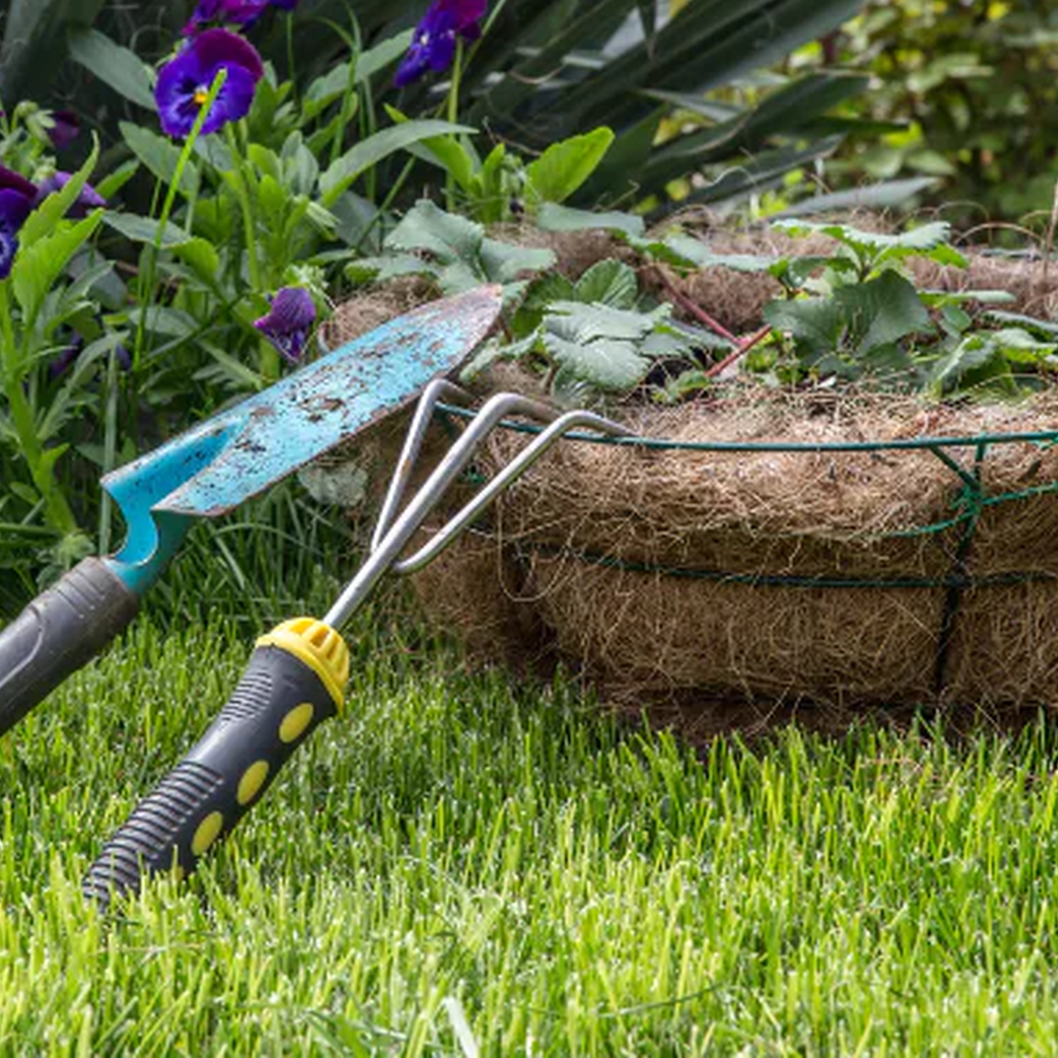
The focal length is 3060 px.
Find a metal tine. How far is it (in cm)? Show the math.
Position in the image: (444, 480)
Edges: (325, 616), (544, 402)
Span in the image = √((544 − 325)² + (616 − 402)²) = 306 px
Real span ≈ 9.6 cm
Depth = focal length × real span ÷ span in the image = 3060 × 9.6 ÷ 306 = 96.0 cm
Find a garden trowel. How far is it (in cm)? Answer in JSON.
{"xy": [145, 552], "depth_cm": 102.4}
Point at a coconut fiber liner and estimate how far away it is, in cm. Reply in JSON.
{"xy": [920, 530], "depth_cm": 101.2}
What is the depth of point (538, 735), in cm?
108.7
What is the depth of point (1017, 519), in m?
1.018
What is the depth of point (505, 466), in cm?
103.0
